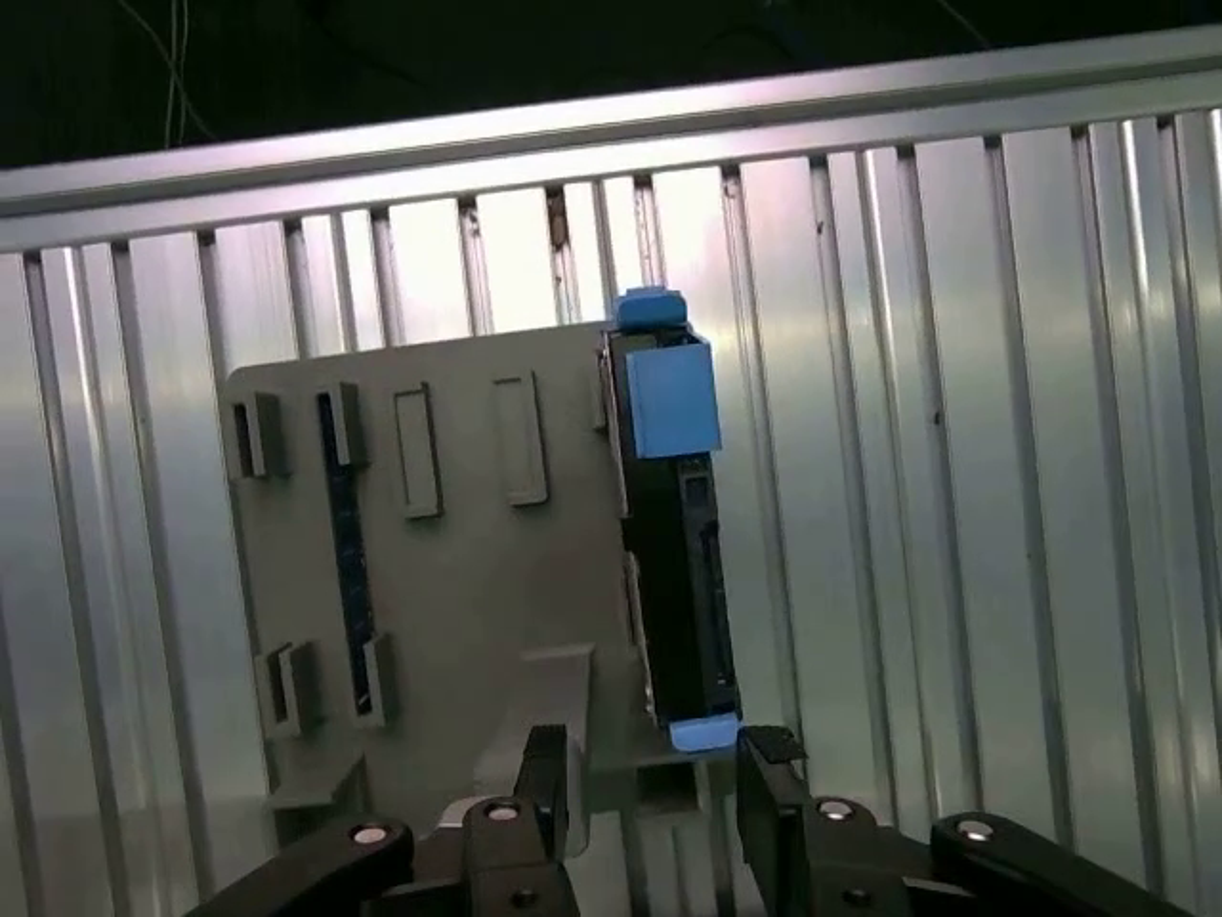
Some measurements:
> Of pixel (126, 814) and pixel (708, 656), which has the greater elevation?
pixel (708, 656)
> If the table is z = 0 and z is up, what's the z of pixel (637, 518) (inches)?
about 6.2 in
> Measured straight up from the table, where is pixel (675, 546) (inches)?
about 6.2 in
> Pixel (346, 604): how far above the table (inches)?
about 1.3 in
